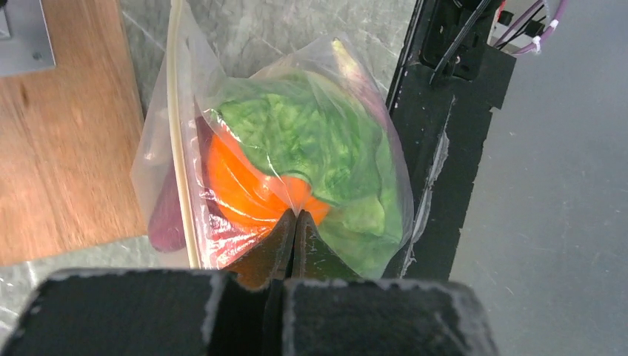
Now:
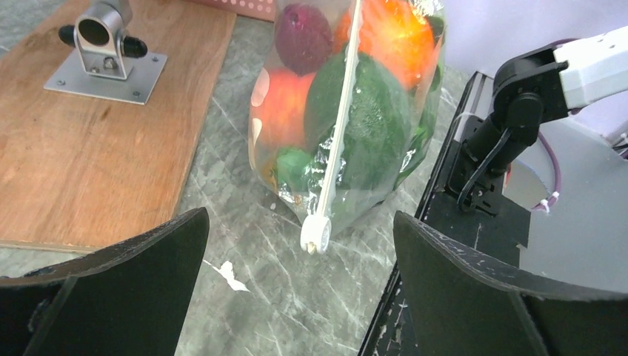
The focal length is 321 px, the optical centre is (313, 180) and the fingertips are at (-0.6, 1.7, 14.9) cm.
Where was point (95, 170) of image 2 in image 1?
[62, 171]
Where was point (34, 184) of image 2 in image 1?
[24, 203]
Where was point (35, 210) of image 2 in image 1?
[43, 227]
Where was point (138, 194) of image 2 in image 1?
[115, 182]
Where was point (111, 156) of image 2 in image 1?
[66, 149]
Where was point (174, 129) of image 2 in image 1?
[106, 91]
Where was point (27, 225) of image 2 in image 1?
[49, 242]
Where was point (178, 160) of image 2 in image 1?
[130, 131]
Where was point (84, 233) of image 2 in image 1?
[95, 233]
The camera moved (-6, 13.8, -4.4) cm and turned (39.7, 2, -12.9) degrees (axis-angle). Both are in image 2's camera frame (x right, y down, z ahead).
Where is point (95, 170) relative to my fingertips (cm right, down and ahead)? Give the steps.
Match in image 1: (62, 171)
Lens distortion: small
Without the rotation = (62, 171) rotated by (-39.7, -2, 12.9) degrees = (-25, 351)
Shift in y = 351 − 170 = 181 px
Pixels from centre = 351 − 180 = 171 px
Depth = (focal length × move down − pixels from centre × move ahead) ÷ shift = (321 × 13.8 − 171 × (-4.4)) ÷ 181 = (4429.8 − (-752.4)) ÷ 181 = 5182.2 ÷ 181 = 28.6 cm
Right of the camera ≈ -19.7 cm
Down from the camera ≈ -0.9 cm
From the fingertips = (right, down, depth) − fingertips = (-19.7, -0.9, 28.6) − (-0.6, 1.7, 14.9) = (-19.1, -2.6, 13.7) cm
Would the fingertips close on that exact spot? no
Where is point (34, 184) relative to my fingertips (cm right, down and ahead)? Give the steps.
Match in image 1: (24, 203)
Lens distortion: small
Without the rotation = (24, 203) rotated by (-39.7, -2, 12.9) degrees = (-107, 385)
Shift in y = 385 − 184 = 201 px
Pixels from centre = 385 − 180 = 205 px
Depth = (focal length × move down − pixels from centre × move ahead) ÷ shift = (321 × 13.8 − 205 × (-4.4)) ÷ 201 = (4429.8 − (-902)) ÷ 201 = 5331.8 ÷ 201 = 26.5 cm
Right of the camera ≈ -23.4 cm
Down from the camera ≈ 0.4 cm
From the fingertips = (right, down, depth) − fingertips = (-23.4, 0.4, 26.5) − (-0.6, 1.7, 14.9) = (-22.8, -1.3, 11.6) cm
Would the fingertips close on that exact spot? no
